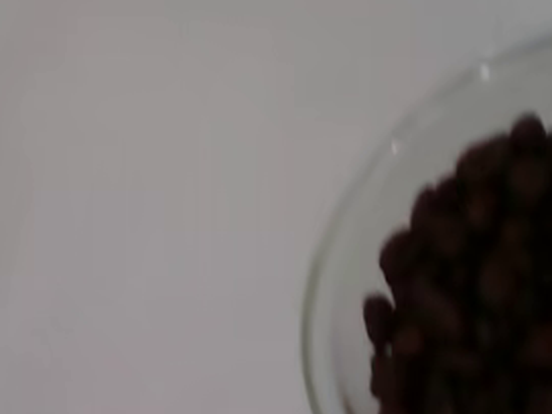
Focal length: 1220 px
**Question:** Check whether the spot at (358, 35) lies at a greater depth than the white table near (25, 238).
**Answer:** nope

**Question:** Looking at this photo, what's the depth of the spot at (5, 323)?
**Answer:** 16.8 inches

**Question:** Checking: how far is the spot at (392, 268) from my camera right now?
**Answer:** 8.5 inches

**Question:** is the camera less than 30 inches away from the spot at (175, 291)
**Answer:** yep

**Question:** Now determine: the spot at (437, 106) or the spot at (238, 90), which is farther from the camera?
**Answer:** the spot at (238, 90)

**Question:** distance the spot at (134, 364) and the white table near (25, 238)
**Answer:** 3.7 inches

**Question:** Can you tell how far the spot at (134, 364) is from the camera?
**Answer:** 14.7 inches

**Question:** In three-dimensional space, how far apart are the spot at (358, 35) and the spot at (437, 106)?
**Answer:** 6.2 inches

